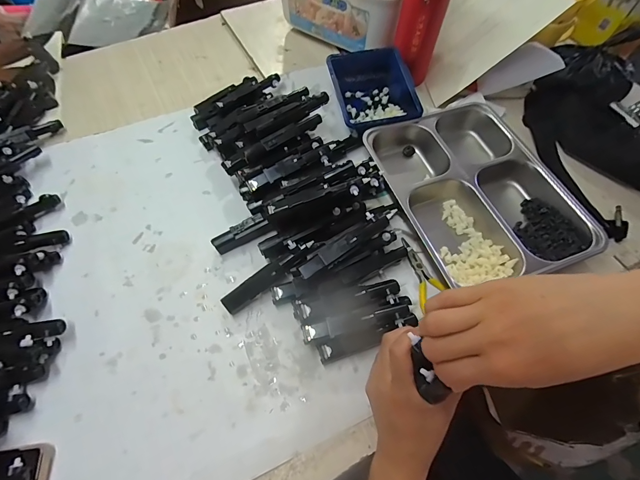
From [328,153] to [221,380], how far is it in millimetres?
305

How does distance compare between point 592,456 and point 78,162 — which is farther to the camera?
point 592,456

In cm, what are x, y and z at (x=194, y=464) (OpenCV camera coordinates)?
(-12.4, 22.1, 32.4)

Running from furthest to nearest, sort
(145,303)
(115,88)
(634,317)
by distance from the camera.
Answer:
1. (115,88)
2. (145,303)
3. (634,317)

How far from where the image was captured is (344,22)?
1.818 ft

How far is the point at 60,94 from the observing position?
0.576 meters

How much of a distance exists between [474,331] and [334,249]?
0.616 ft

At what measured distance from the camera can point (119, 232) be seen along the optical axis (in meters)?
0.448

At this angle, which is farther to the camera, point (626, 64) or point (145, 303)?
point (626, 64)

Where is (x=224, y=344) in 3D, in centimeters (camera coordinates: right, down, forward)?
(-11.1, 12.1, 38.3)

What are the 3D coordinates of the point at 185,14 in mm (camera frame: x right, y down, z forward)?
(-322, -538, 783)

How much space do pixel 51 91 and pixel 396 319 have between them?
26.89 inches

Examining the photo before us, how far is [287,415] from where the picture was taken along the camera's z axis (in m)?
0.348

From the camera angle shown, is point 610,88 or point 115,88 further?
point 115,88

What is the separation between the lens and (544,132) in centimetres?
50.6

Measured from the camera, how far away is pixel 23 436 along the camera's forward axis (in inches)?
13.27

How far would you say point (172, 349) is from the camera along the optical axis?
14.99 inches

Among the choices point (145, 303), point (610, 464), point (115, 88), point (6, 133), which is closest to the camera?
point (145, 303)

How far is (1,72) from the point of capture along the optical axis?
597 mm

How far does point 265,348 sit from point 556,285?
0.292m

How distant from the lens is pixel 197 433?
0.337 meters

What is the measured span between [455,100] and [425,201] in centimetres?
21.6

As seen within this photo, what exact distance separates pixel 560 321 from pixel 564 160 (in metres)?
0.425
